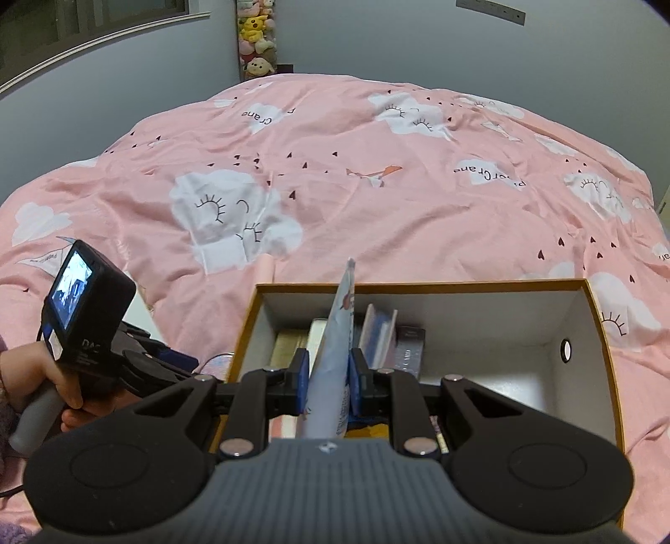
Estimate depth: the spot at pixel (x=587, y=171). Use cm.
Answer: 58.2 centimeters
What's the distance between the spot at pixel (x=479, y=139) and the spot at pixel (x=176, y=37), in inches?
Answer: 67.9 inches
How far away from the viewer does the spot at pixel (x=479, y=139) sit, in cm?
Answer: 69.5 centimeters
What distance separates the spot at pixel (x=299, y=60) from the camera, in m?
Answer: 1.820 meters
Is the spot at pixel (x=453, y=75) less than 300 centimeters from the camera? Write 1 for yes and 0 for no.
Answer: 1
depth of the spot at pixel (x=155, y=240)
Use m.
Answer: 0.407 meters
